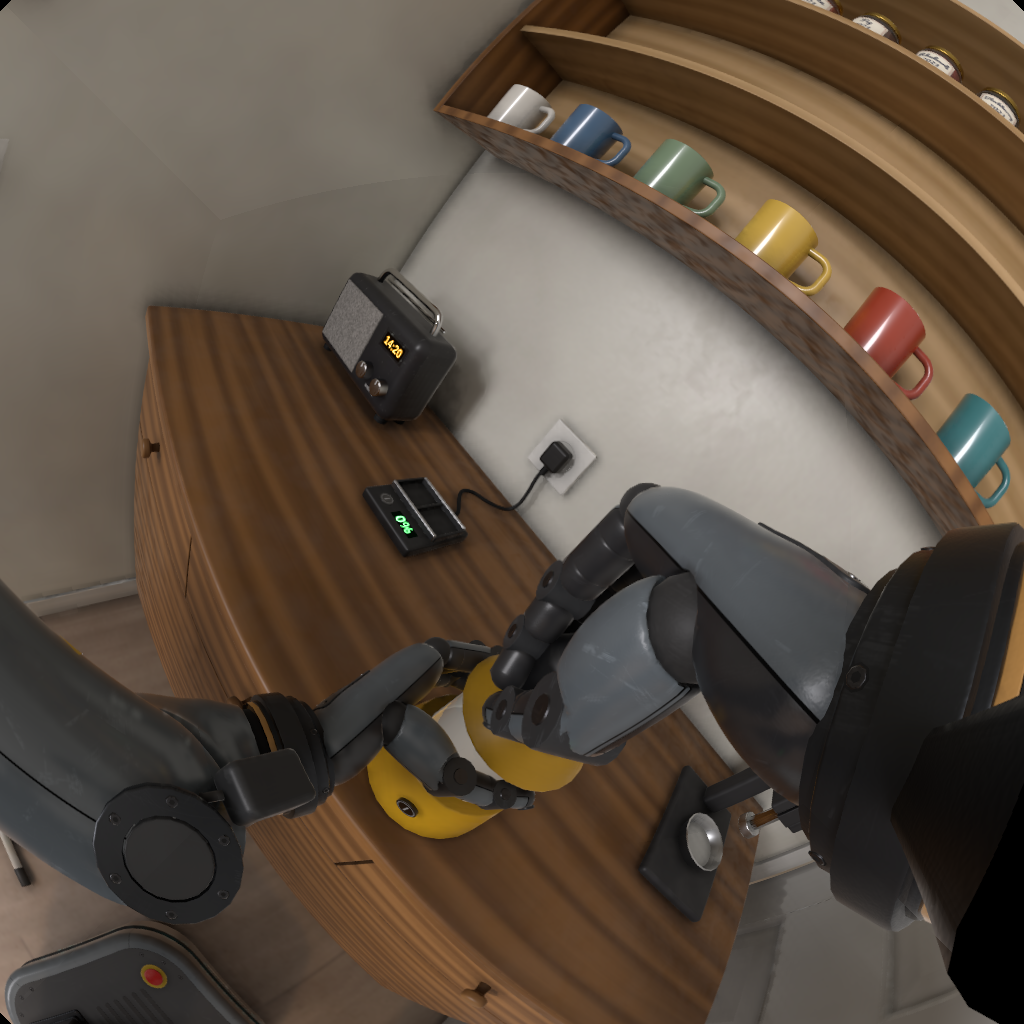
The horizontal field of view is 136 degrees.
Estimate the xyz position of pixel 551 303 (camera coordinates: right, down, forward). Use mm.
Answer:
(62, -328, 624)

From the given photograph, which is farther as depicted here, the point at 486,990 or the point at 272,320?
the point at 272,320

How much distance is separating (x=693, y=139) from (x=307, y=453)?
717mm

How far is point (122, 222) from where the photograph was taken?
1.088 feet

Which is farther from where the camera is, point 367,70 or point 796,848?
point 796,848

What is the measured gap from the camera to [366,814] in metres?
0.252

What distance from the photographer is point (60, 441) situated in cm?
47.4

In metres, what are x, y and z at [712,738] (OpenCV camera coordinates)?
(0.316, 0.357, 0.566)

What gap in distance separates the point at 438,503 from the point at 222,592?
29.5 centimetres

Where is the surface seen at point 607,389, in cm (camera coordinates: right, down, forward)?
(13.8, -17.7, 59.8)

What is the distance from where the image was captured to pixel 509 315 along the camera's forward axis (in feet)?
2.190

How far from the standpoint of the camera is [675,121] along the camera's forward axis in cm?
44.1

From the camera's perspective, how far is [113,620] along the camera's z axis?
2.578 ft

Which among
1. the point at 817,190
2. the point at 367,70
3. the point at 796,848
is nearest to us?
the point at 817,190

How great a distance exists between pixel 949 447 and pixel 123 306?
3.568 ft

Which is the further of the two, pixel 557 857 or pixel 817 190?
pixel 817 190

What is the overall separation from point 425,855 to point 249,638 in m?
0.220

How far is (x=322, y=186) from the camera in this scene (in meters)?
0.524

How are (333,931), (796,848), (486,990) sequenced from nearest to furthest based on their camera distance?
(486,990) < (796,848) < (333,931)

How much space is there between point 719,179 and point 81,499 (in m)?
1.288

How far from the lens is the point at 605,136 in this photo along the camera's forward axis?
1.353 ft

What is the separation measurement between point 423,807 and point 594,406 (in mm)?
545

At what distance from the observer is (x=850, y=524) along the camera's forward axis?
437 millimetres
